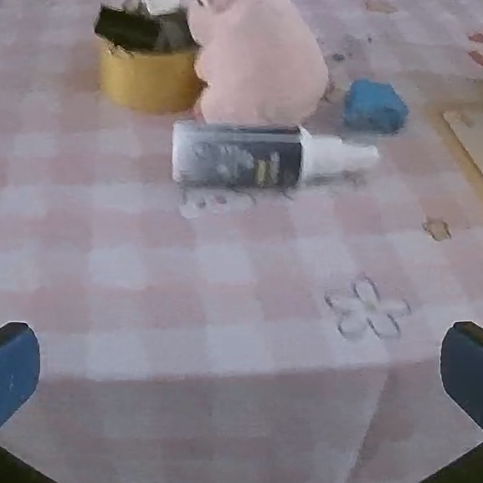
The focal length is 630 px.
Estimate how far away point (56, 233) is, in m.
0.32
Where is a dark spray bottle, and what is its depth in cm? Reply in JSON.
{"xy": [261, 152], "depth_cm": 34.1}
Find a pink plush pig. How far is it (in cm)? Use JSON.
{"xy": [256, 41], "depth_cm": 36.3}
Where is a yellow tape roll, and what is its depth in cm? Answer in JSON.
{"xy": [143, 79], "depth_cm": 39.8}
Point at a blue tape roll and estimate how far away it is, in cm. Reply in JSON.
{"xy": [374, 107], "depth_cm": 40.2}
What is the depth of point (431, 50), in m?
0.53
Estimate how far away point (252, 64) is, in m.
0.36
